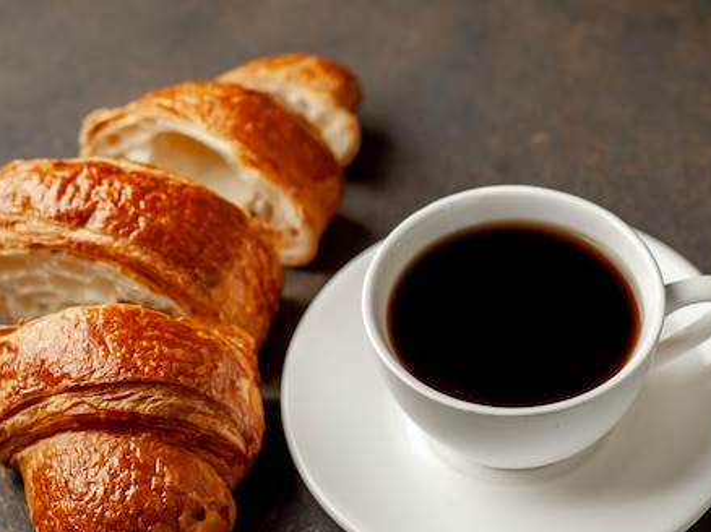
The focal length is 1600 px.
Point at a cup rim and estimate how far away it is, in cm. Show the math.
Location: (510, 411)
Opposite edges: (361, 294), (663, 310)
Span in the image = √((663 − 361)² + (310 − 294)²) = 302 px
True span ≈ 8.6 cm
Depth = focal length × true span ÷ span in the image = 1600 × 8.6 ÷ 302 = 45.6 cm
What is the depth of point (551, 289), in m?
0.482
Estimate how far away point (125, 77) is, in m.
0.669
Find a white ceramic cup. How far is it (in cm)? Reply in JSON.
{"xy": [560, 416], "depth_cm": 43.9}
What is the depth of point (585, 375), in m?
0.461
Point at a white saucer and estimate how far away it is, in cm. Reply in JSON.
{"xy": [508, 505], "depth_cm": 47.2}
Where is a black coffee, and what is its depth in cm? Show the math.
Location: (512, 315)
Opposite edges: (388, 315), (638, 318)
Span in the image = √((638 − 388)² + (318 − 315)²) = 250 px
True span ≈ 7.4 cm
Depth = focal length × true span ÷ span in the image = 1600 × 7.4 ÷ 250 = 47.4 cm
